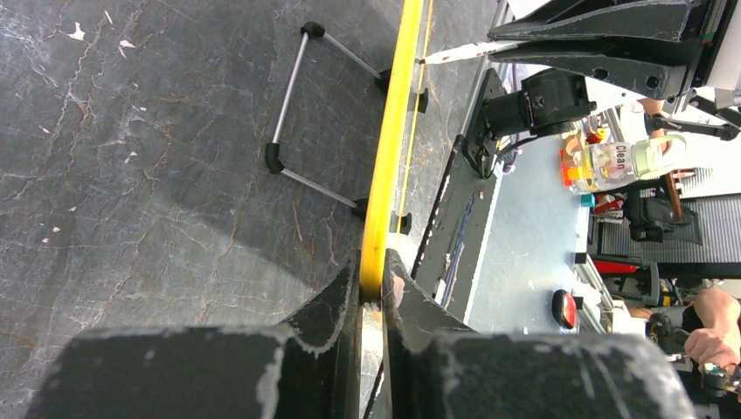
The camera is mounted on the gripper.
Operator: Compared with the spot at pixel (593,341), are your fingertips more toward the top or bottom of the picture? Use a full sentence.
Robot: The fingertips are closer to the top edge than the spot at pixel (593,341).
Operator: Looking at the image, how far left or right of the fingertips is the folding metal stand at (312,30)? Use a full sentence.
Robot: The lateral offset of the folding metal stand at (312,30) from the gripper fingertips is 5.7 cm left.
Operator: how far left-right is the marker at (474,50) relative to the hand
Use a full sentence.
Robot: Measured sideways from the fingers, the position of the marker at (474,50) is 7.6 cm right.
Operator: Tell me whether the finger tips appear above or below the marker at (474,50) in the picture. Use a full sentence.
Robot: In the picture, the finger tips are below the marker at (474,50).
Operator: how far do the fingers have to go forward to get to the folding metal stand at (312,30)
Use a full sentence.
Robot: Ignoring sideways offset, the folding metal stand at (312,30) is ahead of the fingertips along the approach axis by 27.7 cm.
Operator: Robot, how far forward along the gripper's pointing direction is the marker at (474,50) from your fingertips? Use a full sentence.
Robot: Along the tool axis, the marker at (474,50) sits beyond the tool tip by 18.8 cm.
